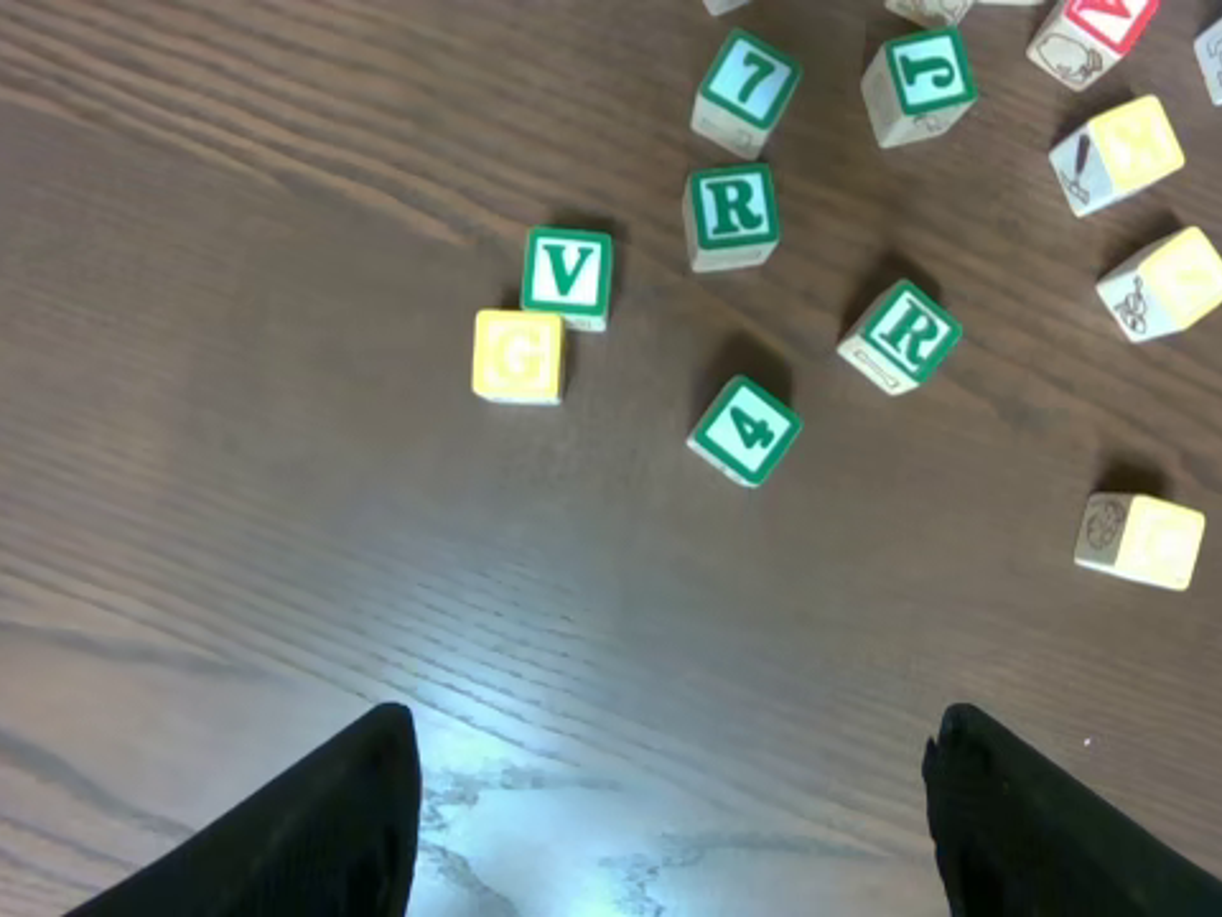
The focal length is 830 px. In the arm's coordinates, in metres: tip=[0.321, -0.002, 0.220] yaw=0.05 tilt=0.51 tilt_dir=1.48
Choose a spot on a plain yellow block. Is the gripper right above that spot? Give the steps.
Plain yellow block: pixel (518, 334)
Where the gripper would land: (617, 574)
Offset right in the image ≈ -0.037 m
Offset up in the image ≈ 0.087 m
Image right, in the arm's axes = (cos(yaw), sin(yaw)) = (cos(0.05), sin(0.05)) = (0.999, 0.050)
Image up, in the arm's axes = (-sin(yaw), cos(yaw)) = (-0.050, 0.999)
Move = offset right × image right + offset up × image up = -0.037 × (0.999, 0.050) + 0.087 × (-0.050, 0.999) = (-0.041, 0.085) m
Target = tip + move = (0.321, -0.002) + (-0.041, 0.085) = (0.280, 0.083) m
Distance to move = √((-0.041)² + 0.085²) = 0.094 m
Lined up (within 0.02 m)? 0.094 ≥ 0.02, so no
